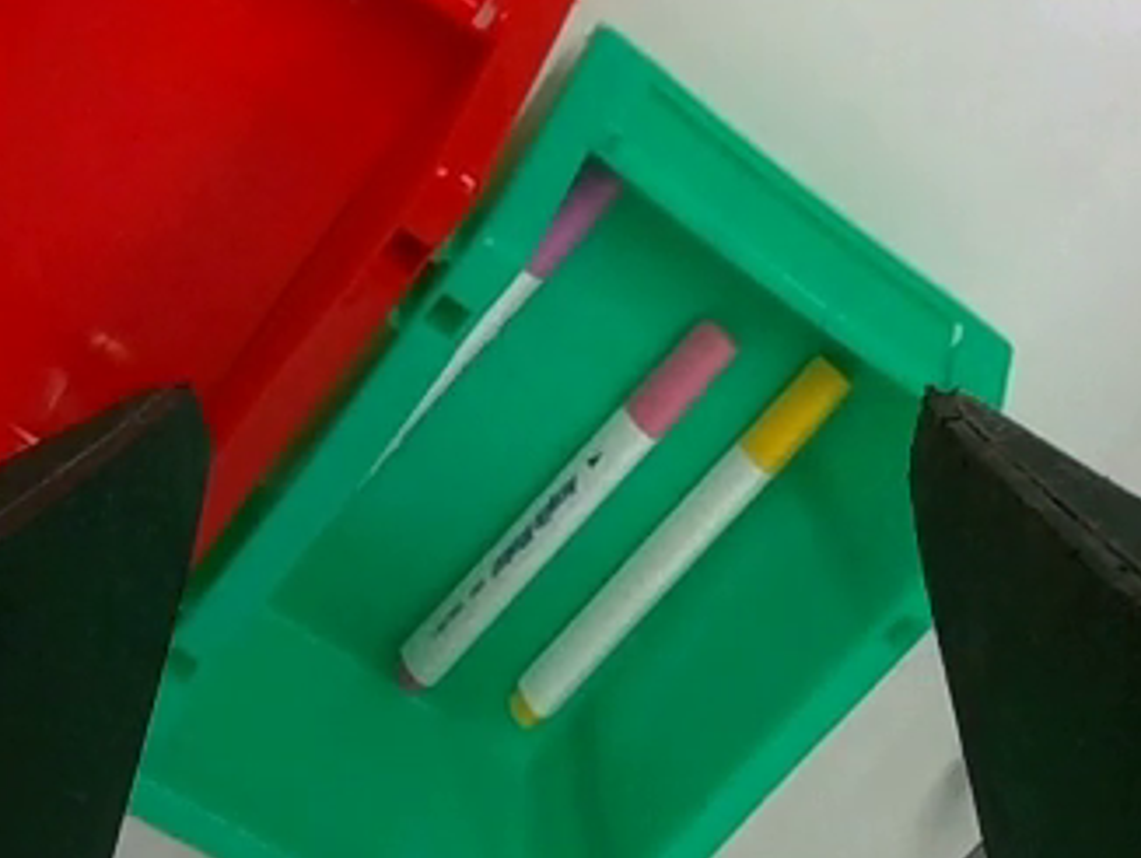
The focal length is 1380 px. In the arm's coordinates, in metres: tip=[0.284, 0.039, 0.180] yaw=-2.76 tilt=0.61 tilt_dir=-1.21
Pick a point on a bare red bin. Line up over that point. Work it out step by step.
Bare red bin: at (110, 71)
Where the gripper would land: (563, 204)
Offset right in the image ≈ -0.102 m
Offset up in the image ≈ 0.018 m
Image right, in the arm's axes = (cos(yaw), sin(yaw)) = (cos(-2.76), sin(-2.76)) = (-0.928, -0.372)
Image up, in the arm's axes = (-sin(yaw), cos(yaw)) = (0.372, -0.928)
Move = offset right * image right + offset up * image up = -0.102 * (-0.928, -0.372) + 0.018 * (0.372, -0.928) = (0.101, 0.021) m
Goal = tip + move = (0.284, 0.039) + (0.101, 0.021) = (0.385, 0.060) m
Distance to move = sqrt(0.101^2 + 0.021^2) = 0.103 m
Lined up already (within 0.02 m)? 0.103 >= 0.02, so no
